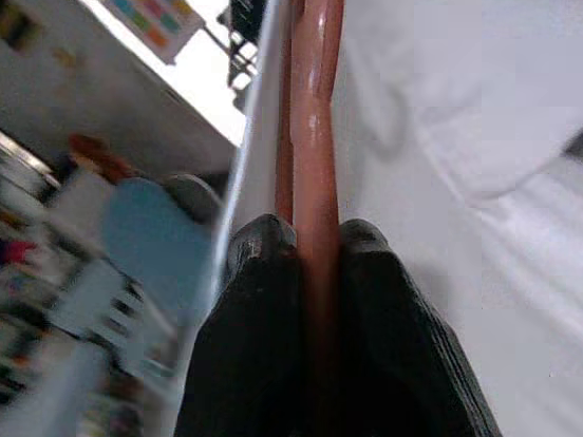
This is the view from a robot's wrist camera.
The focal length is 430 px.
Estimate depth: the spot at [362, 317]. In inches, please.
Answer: 2.5
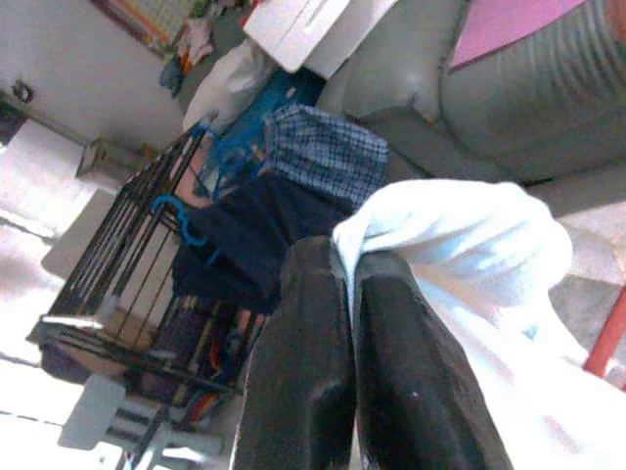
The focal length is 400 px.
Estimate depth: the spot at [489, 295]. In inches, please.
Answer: 4.4
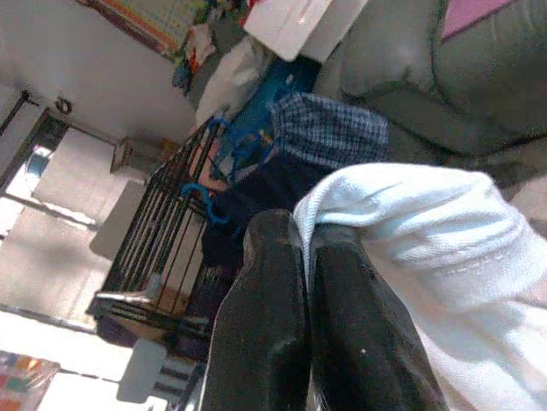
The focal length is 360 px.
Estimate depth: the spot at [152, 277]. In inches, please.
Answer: 30.7
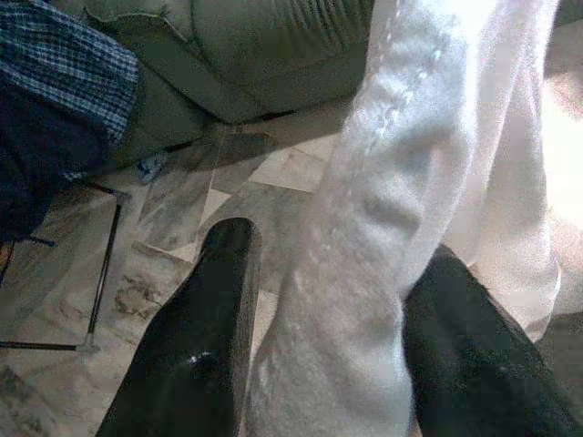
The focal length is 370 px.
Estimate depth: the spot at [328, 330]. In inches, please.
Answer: 2.3
